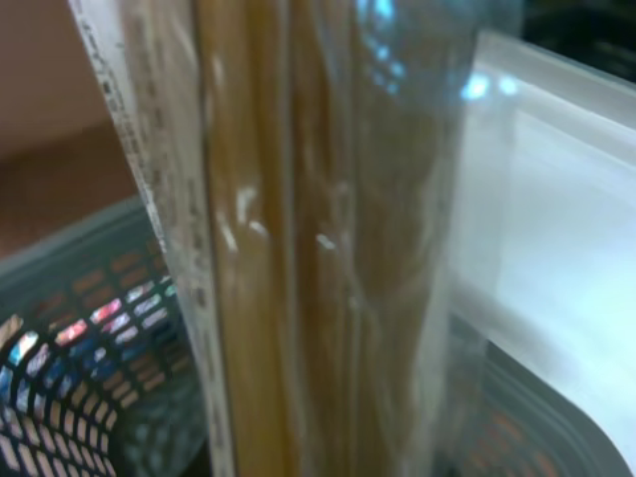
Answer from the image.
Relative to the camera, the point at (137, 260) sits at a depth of 413 mm.
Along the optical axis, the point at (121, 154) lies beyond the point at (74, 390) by 500 mm.
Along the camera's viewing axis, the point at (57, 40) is 846 mm out.
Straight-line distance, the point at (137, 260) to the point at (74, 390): 136 mm.
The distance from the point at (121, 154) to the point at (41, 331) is 617 mm.
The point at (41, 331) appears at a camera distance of 378 mm.
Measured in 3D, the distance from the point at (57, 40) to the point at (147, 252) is 680 mm.
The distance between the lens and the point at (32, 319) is 367 mm.
